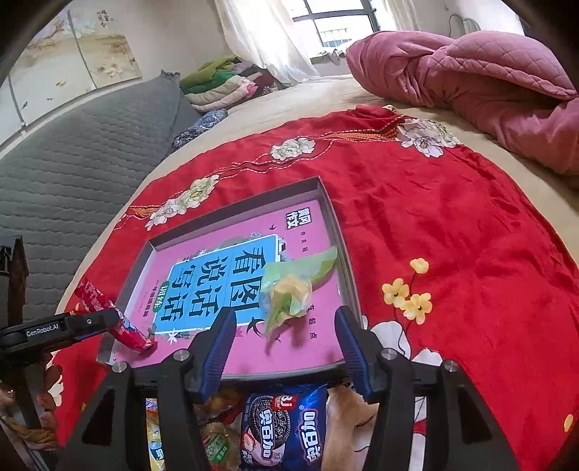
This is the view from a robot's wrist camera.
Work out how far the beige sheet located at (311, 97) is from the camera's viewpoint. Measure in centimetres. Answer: ~79.4cm
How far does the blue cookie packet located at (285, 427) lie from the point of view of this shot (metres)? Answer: ~0.097m
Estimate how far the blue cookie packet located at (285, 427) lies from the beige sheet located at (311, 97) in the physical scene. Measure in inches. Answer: ~41.4in
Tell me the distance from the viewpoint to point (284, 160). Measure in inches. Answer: ~15.1in
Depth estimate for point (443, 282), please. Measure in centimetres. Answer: ~15.1cm
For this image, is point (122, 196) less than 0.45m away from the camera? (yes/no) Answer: no
